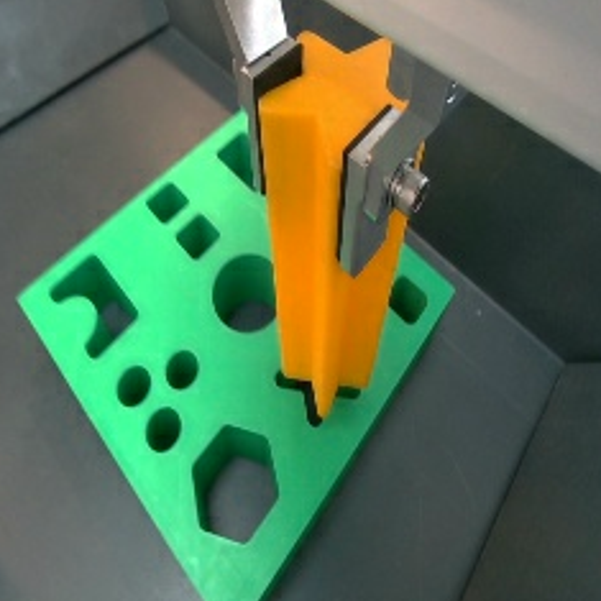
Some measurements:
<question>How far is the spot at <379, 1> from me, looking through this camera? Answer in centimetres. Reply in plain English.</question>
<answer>About 8 cm from the camera.</answer>
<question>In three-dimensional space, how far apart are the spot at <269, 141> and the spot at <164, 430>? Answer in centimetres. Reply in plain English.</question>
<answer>Roughly 19 cm.</answer>
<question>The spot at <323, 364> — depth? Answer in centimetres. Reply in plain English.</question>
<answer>Depth: 19 cm.</answer>
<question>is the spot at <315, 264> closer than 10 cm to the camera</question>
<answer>No.</answer>
